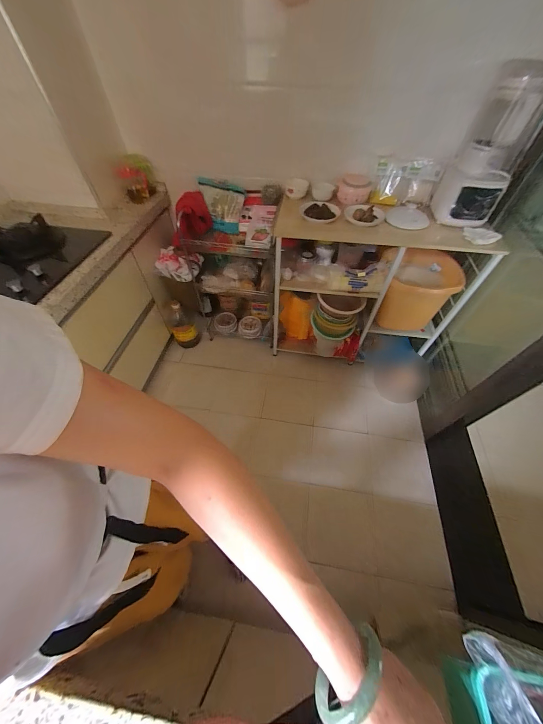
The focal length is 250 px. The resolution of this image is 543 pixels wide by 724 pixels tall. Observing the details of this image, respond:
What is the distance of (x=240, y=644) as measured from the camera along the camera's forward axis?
781mm

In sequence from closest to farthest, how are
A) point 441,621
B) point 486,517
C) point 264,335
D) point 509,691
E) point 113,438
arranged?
point 113,438, point 509,691, point 441,621, point 486,517, point 264,335

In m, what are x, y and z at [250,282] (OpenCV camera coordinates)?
(-0.120, -0.455, 1.426)

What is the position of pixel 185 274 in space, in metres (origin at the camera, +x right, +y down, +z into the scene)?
(-0.460, -0.469, 1.341)

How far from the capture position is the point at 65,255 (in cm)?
100.6

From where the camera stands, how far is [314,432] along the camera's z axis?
4.464ft

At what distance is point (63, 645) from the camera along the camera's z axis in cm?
30.0

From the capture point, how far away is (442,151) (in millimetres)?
1019

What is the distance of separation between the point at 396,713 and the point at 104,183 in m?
1.638

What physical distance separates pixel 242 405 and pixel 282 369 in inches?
13.67

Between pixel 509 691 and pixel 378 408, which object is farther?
pixel 378 408

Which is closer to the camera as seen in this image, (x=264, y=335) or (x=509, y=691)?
(x=509, y=691)

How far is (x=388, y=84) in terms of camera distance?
943 millimetres

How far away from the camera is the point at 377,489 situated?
3.884ft

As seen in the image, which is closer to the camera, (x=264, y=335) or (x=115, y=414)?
(x=115, y=414)

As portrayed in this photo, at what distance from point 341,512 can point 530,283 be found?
4.140 feet

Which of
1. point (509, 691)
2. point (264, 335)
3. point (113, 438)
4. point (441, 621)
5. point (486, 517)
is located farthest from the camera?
point (264, 335)

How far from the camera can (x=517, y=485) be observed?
1.060 m

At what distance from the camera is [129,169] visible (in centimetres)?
115.0

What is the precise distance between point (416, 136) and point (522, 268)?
2.335ft

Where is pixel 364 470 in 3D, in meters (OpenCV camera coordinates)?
(0.459, 0.540, 1.237)

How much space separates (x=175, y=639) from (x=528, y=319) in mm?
1843

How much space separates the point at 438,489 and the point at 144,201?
2040 mm
